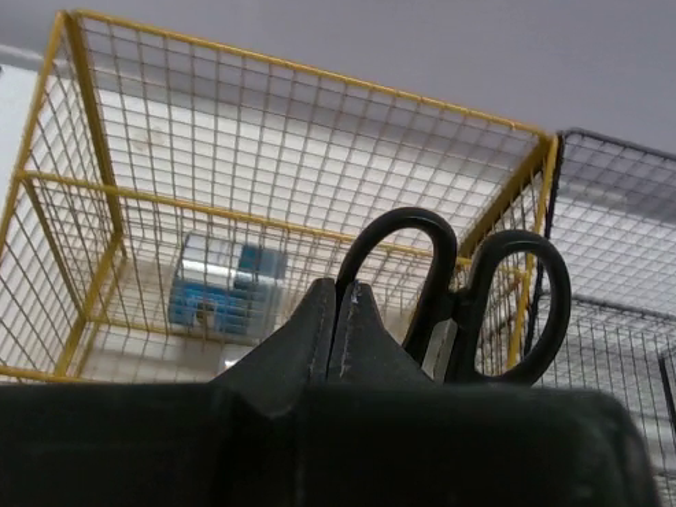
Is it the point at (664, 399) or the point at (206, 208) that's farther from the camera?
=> That's the point at (664, 399).
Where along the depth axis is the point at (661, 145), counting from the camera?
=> Depth: 0.554 m.
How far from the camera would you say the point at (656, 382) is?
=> Close to 0.496 m.
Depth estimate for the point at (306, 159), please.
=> Roughly 0.539 m from the viewpoint.
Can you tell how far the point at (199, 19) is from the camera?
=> 0.493 m from the camera.
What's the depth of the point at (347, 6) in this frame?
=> 0.461 m.
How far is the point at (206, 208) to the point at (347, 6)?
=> Best guess: 0.290 m.
